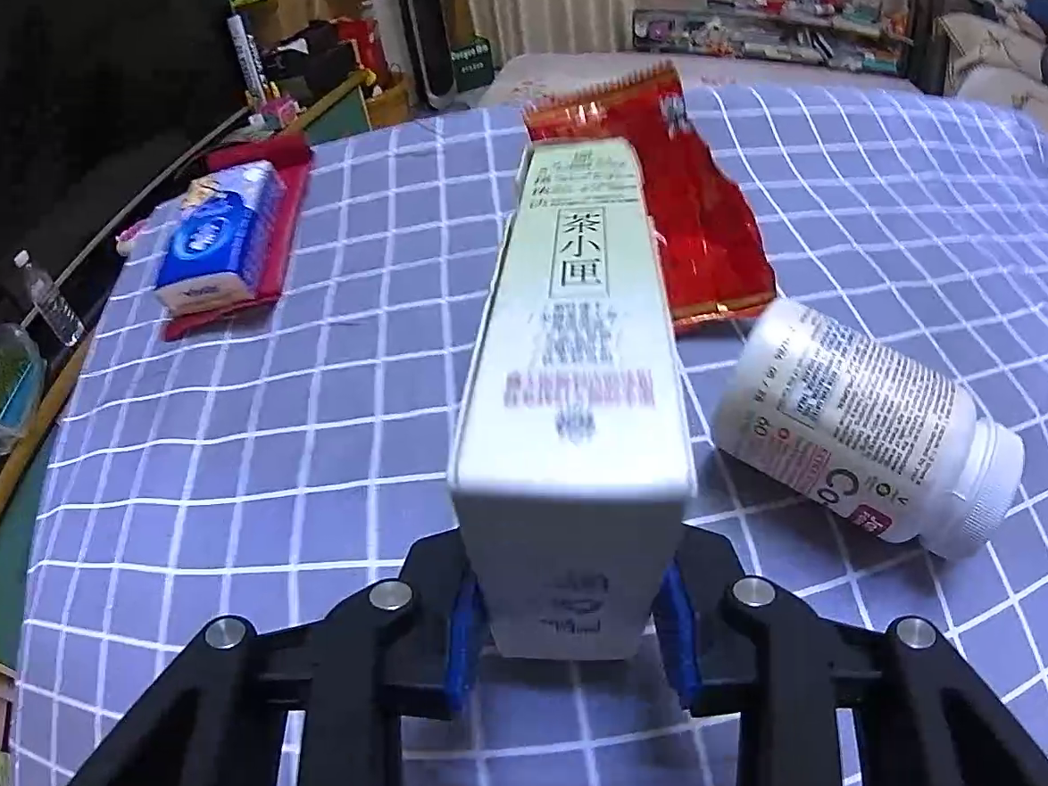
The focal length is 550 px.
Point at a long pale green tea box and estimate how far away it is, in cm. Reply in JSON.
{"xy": [577, 341], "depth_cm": 7.9}
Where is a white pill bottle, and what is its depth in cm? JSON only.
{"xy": [860, 430], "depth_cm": 11.7}
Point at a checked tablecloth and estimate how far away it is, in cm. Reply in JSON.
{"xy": [254, 448], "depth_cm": 17.6}
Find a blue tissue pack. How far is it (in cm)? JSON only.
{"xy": [220, 238], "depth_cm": 21.8}
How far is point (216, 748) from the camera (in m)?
0.04
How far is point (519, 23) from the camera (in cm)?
232.5
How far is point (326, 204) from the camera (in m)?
0.27
